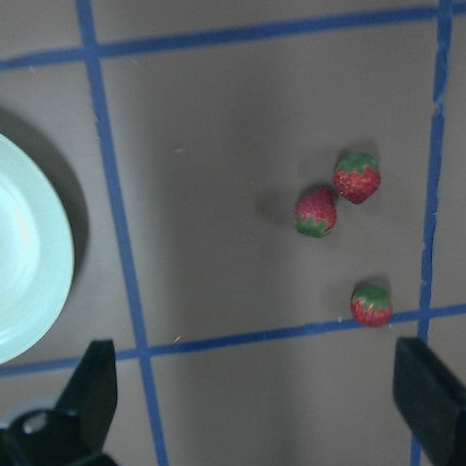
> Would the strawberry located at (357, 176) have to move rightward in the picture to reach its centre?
no
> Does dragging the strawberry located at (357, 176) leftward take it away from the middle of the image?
no
